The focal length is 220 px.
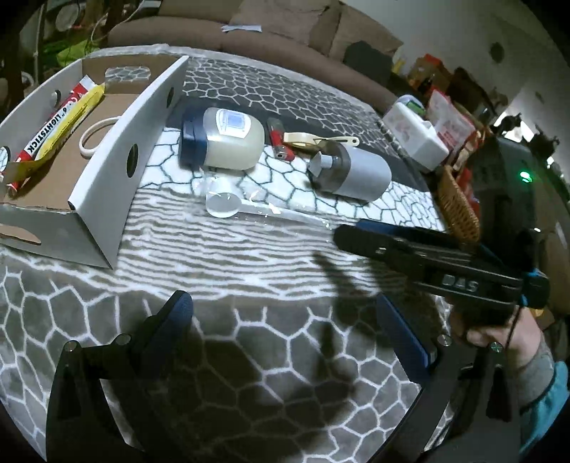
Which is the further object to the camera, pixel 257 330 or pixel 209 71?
pixel 209 71

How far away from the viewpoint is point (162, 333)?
0.238ft

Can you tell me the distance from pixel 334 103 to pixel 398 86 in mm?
1402

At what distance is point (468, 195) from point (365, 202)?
0.954 ft

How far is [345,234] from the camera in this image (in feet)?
0.494

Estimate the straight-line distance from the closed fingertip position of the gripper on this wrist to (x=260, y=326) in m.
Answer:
0.033

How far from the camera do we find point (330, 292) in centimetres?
17.1

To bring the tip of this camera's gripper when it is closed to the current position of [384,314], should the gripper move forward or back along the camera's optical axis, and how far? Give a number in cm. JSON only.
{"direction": "back", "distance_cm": 3.6}

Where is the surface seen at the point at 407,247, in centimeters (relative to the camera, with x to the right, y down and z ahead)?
(7.4, 1.1, 11.7)

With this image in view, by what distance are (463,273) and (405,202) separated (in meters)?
0.264

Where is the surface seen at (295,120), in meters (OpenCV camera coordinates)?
(0.018, -0.170, 0.314)

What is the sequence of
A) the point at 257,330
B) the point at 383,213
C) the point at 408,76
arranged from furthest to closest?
1. the point at 408,76
2. the point at 383,213
3. the point at 257,330

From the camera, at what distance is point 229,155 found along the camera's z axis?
0.178m

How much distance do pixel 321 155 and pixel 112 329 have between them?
21.9cm

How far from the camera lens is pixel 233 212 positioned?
0.176 metres

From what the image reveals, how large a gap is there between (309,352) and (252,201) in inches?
5.15

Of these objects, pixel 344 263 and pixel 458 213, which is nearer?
pixel 344 263

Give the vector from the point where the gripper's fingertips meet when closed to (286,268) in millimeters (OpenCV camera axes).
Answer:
(3, -5, 38)

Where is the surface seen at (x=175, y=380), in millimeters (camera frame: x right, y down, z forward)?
(-63, 88, 94)

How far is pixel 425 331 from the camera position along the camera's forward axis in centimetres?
7.0

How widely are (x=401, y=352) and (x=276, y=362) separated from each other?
82 millimetres

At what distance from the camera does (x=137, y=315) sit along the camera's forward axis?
0.347 ft

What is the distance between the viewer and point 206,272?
14.1 centimetres

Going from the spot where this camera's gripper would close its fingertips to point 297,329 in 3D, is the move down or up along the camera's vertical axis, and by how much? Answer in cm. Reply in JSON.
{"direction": "down", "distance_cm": 3.6}

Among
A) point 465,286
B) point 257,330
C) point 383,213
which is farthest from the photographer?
point 383,213

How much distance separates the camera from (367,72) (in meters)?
1.174

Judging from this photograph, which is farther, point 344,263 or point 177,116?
point 177,116
